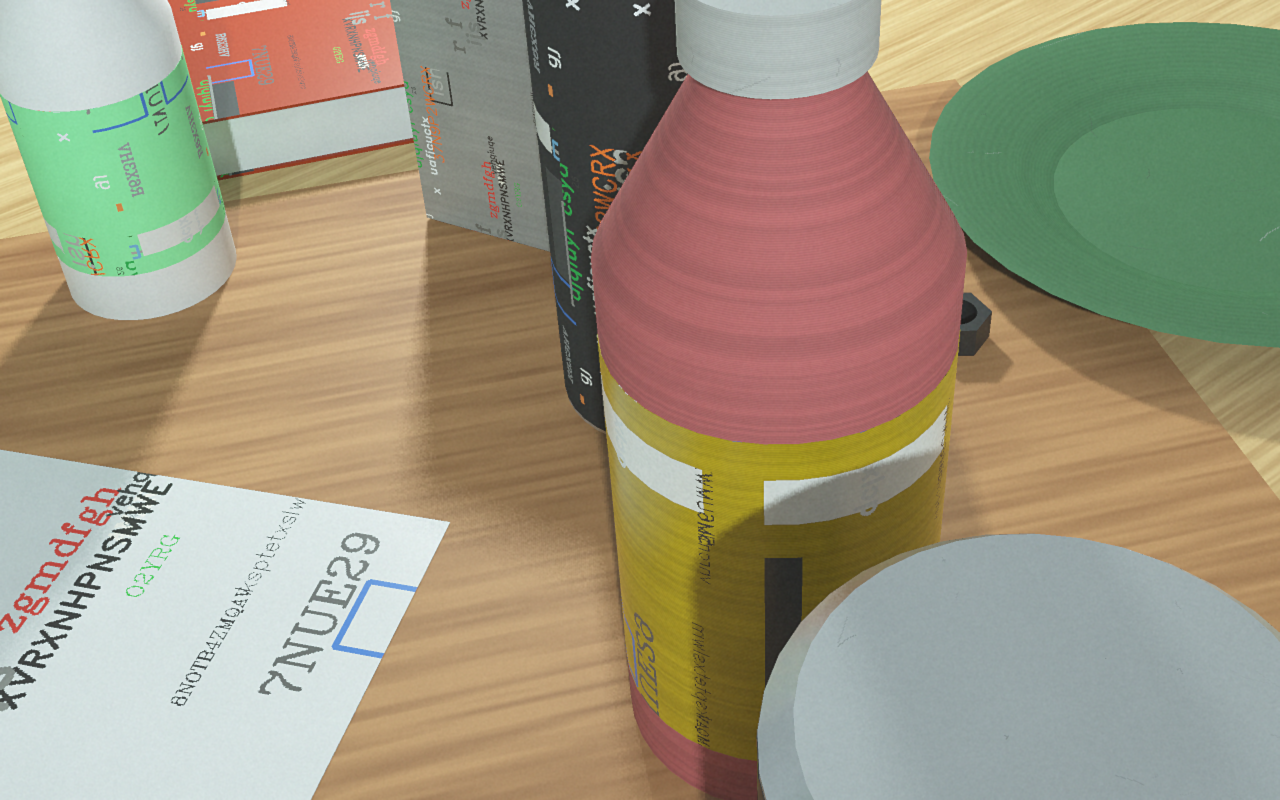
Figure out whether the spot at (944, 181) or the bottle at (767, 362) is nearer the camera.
bottle at (767, 362)
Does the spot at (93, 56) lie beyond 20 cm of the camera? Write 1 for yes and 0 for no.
1
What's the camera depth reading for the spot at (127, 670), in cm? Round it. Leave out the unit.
35
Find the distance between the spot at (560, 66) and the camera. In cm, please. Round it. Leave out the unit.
33
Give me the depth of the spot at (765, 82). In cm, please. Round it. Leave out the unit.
23
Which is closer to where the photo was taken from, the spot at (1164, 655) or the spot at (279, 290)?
spot at (1164, 655)
